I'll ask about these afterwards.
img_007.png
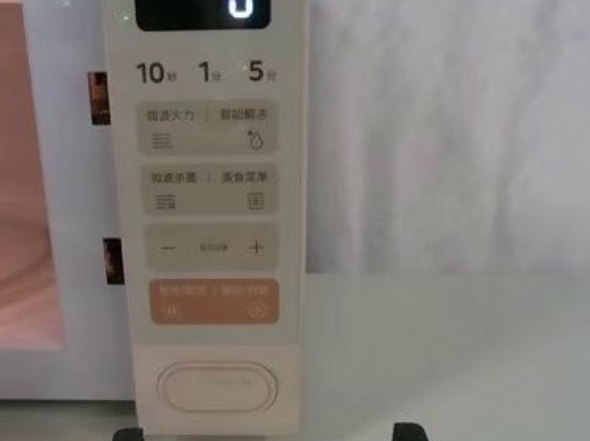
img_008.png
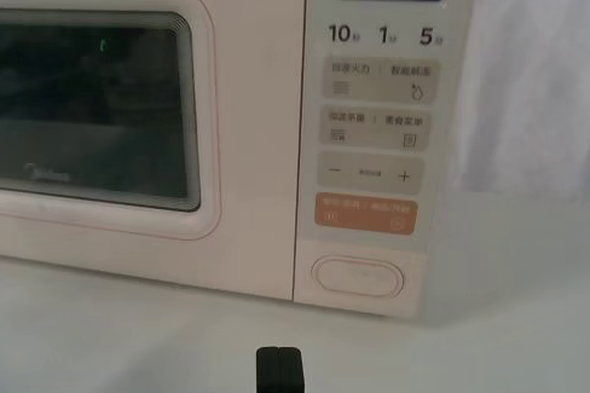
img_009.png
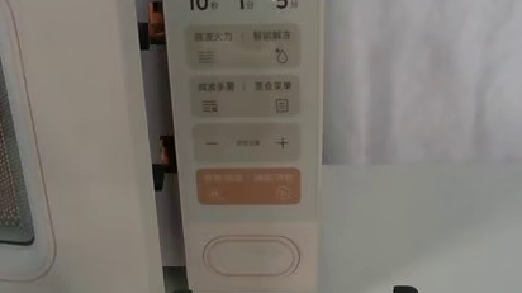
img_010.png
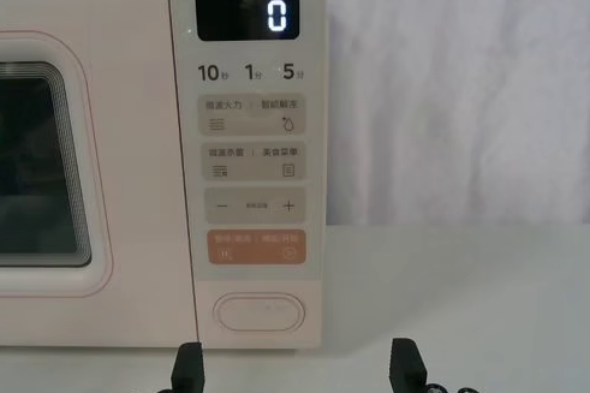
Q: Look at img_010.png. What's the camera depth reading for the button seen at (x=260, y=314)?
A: 0.30 meters.
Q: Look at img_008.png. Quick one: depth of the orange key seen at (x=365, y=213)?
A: 0.28 meters.
